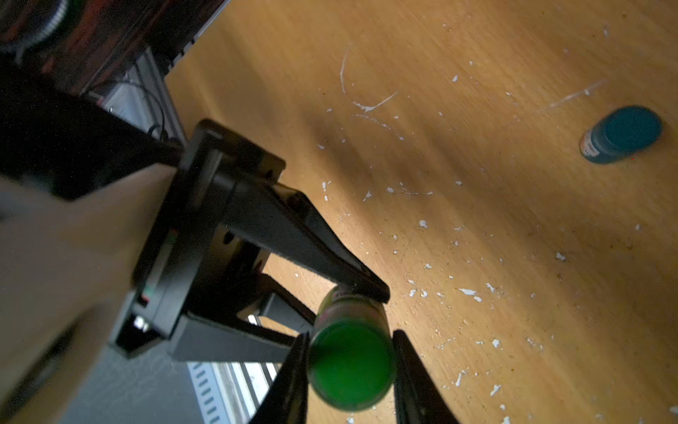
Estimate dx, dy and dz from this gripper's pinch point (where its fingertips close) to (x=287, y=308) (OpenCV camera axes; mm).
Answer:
(-33, 3, 43)

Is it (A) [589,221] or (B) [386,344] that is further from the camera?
(A) [589,221]

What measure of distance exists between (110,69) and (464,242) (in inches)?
26.84

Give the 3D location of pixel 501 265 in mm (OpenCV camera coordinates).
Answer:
(147, 48, 221)

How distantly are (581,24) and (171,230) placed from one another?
14.20 inches

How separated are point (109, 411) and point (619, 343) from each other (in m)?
0.658

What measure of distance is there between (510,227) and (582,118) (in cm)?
10.9

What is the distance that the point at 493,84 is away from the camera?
0.242 metres

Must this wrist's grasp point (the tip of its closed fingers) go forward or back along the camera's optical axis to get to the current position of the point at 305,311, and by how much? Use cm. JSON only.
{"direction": "forward", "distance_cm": 4.6}

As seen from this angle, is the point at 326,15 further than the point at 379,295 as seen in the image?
Yes

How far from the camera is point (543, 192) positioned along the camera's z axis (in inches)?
8.50

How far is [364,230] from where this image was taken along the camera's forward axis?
0.270m

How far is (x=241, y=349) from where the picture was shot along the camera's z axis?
0.103 meters

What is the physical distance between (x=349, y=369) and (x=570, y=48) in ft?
1.043

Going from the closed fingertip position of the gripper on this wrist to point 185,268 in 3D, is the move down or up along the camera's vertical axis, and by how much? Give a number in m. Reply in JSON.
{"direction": "up", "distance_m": 0.029}

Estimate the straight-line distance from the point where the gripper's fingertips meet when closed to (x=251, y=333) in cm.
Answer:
4.1

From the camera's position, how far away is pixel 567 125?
0.707 ft

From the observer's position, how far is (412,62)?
10.80 inches

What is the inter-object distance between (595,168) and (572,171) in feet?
0.054

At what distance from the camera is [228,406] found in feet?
1.011

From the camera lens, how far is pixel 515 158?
227 mm

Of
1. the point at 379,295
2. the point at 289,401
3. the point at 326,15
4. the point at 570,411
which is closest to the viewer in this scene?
the point at 289,401

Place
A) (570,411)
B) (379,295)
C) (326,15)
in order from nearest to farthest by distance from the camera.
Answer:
(379,295) → (570,411) → (326,15)

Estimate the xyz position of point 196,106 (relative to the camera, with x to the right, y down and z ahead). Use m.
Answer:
(-0.246, -0.162, 0.397)

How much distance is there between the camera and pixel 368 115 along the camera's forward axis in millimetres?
286

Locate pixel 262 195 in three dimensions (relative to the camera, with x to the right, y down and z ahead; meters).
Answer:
(-0.032, -0.006, 0.094)
